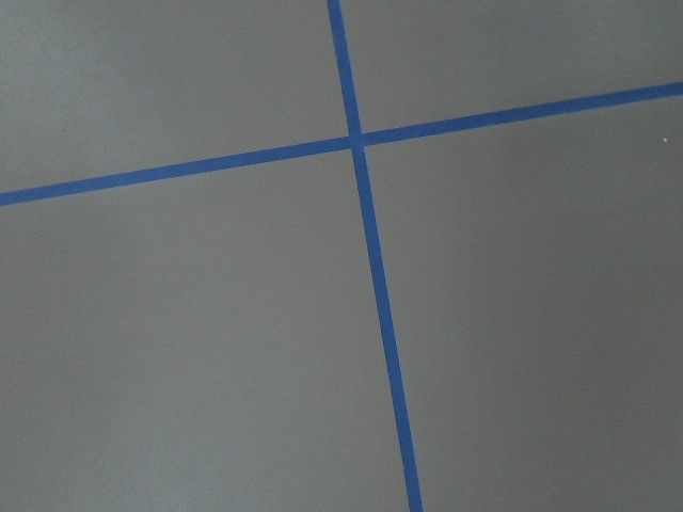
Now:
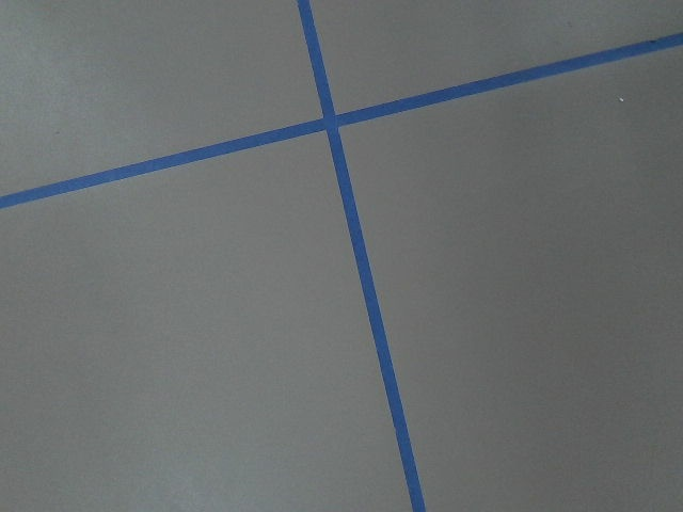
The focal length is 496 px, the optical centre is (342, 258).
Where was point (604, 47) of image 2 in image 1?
[649, 83]
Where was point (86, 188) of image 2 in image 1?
[91, 192]
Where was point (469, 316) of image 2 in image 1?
[487, 355]
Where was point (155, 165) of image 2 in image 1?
[166, 173]
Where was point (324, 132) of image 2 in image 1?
[349, 150]
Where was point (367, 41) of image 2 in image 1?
[401, 57]
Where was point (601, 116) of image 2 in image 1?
[641, 156]
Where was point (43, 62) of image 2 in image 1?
[52, 53]
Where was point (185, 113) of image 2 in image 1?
[201, 120]
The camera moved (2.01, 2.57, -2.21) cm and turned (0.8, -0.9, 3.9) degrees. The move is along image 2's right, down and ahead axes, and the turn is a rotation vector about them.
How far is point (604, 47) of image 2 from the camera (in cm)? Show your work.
In image 1: (649, 83)
Lens distortion: small
Corrected for the turn = (649, 83) rotated by (-0.8, 0.9, -3.9) degrees = (646, 68)
Disparity in x = 646 − 604 = 42 px
Pixels from centre = 646 − 342 = 304 px
Depth = (focal length × move right − pixels from centre × move ahead) / disparity = (496 × 2.01 − 304 × (-2.21)) / 42 = (996.96 − (-671.84)) / 42 = 1668.8 / 42 = 39.7 cm
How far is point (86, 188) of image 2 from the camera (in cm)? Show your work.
In image 1: (91, 192)
Lens distortion: small
Corrected for the turn = (91, 192) rotated by (-0.8, 0.9, -3.9) degrees = (97, 216)
Disparity in y = 216 − 188 = 28 px
Pixels from centre = 216 − 258 = -42 px
Depth = (focal length × move down − pixels from centre × move ahead) / disparity = (496 × 2.57 − (-42) × (-2.21)) / 28 = (1274.72 − 92.82) / 28 = 1181.9 / 28 = 42.2 cm
